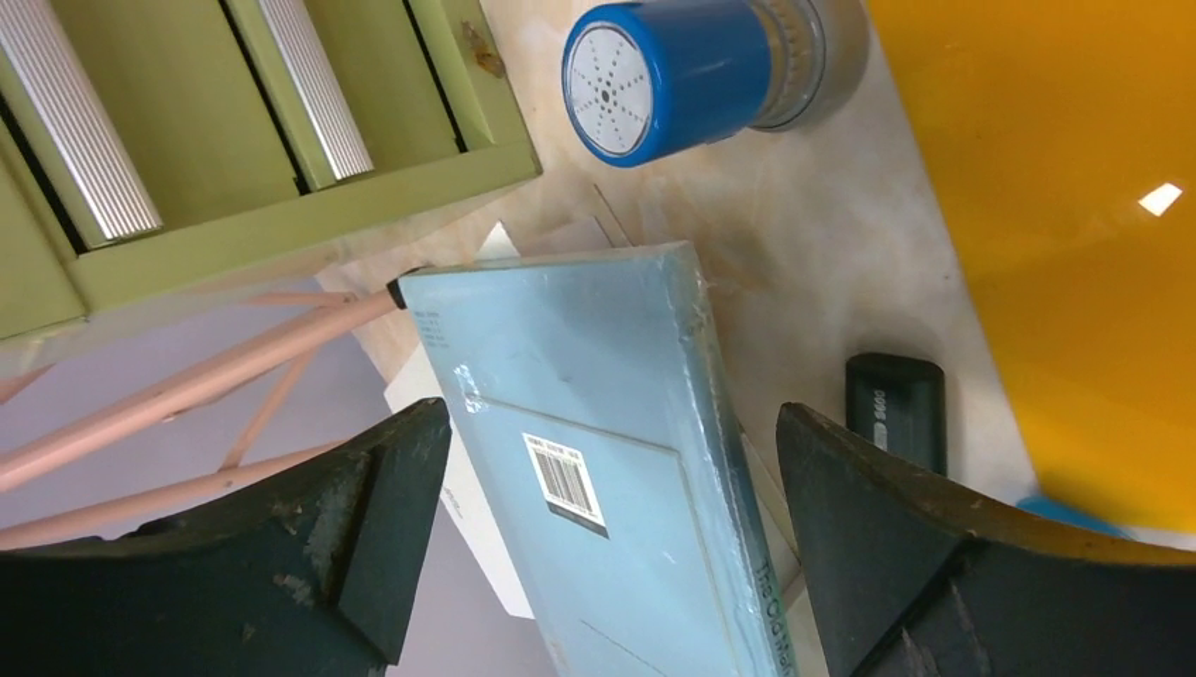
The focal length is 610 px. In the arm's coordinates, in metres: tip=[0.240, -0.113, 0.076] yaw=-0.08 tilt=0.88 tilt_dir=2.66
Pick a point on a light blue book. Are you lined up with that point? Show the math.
Light blue book: at (570, 342)
Going straight down, the gripper lands at: (631, 404)
Error right in the image ≈ -0.023 m
Error up in the image ≈ 0.007 m
Image right, in the arm's axes = (cos(yaw), sin(yaw)) = (cos(-0.08), sin(-0.08)) = (0.997, -0.080)
Image up, in the arm's axes = (-sin(yaw), cos(yaw)) = (0.080, 0.997)
Move = error right * image right + error up * image up = -0.023 * (0.997, -0.080) + 0.007 * (0.080, 0.997) = (-0.022, 0.009) m
New position = tip + move = (0.240, -0.113) + (-0.022, 0.009) = (0.218, -0.104) m
Distance to move = sqrt((-0.022)^2 + 0.009^2) = 0.024 m
Lined up (within 0.02 m)? 0.024 >= 0.02, so no
